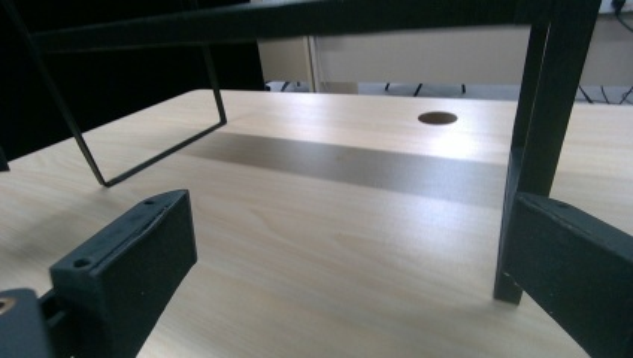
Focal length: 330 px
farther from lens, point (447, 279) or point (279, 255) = Point (279, 255)
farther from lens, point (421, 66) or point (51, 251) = Point (421, 66)
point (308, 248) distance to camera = 26.4 cm
